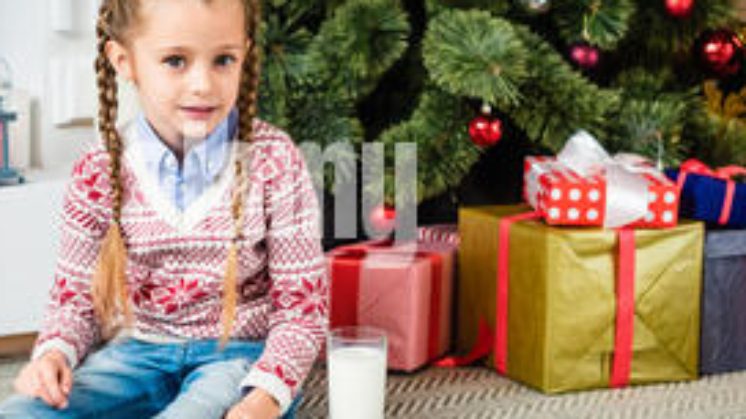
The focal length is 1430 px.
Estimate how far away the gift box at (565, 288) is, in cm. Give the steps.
Edges: (456, 299), (701, 299)
Physical size ≈ 34.0 cm
Apparent size = 701 − 456 = 245 px
Depth = focal length × physical size ÷ apparent size = 1430 × 34.0 ÷ 245 = 198.4 cm
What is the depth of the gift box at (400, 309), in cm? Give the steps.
Edges: (393, 239), (393, 372)
Physical size ≈ 19.2 cm
Apparent size = 372 − 239 = 133 px
Depth = focal length × physical size ÷ apparent size = 1430 × 19.2 ÷ 133 = 206.4 cm
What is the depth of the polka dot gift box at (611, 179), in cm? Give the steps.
Edges: (523, 180), (679, 188)
Physical size ≈ 21.5 cm
Apparent size = √((679 − 523)² + (188 − 180)²) = 156 px
Depth = focal length × physical size ÷ apparent size = 1430 × 21.5 ÷ 156 = 197.1 cm
